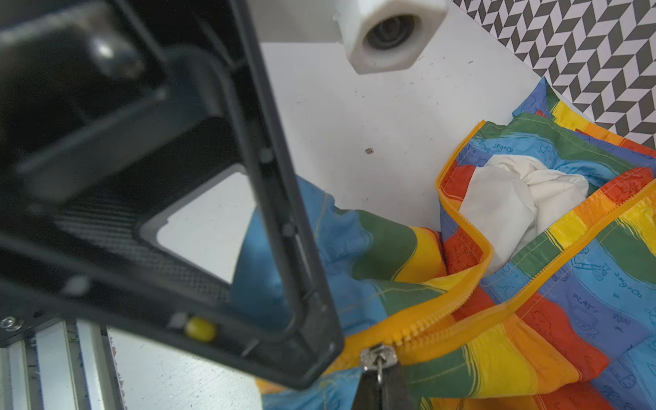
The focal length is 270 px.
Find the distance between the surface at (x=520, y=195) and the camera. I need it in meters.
0.270 meters
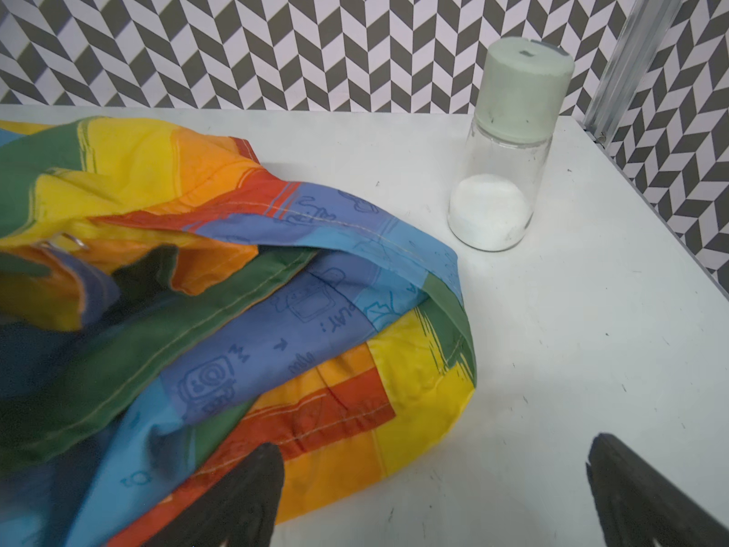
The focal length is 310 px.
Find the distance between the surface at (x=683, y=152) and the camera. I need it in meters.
0.281 meters
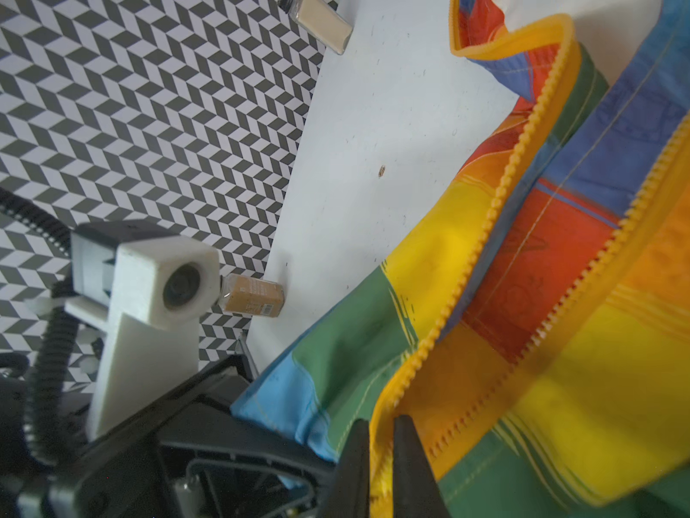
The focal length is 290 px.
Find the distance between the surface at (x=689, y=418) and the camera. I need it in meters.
0.068 meters
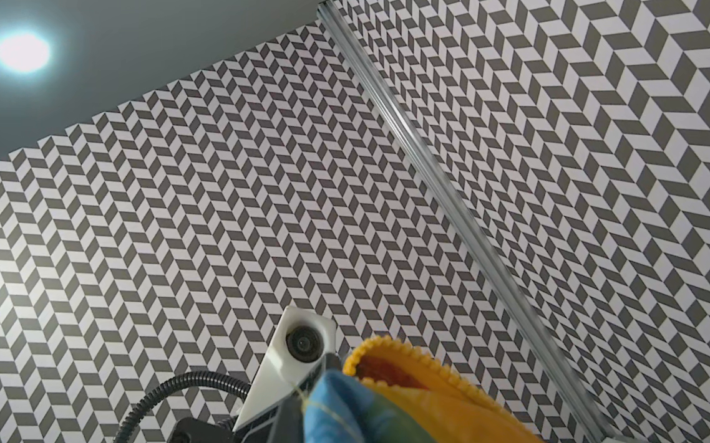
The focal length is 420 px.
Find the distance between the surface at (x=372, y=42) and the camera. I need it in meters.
0.814 meters
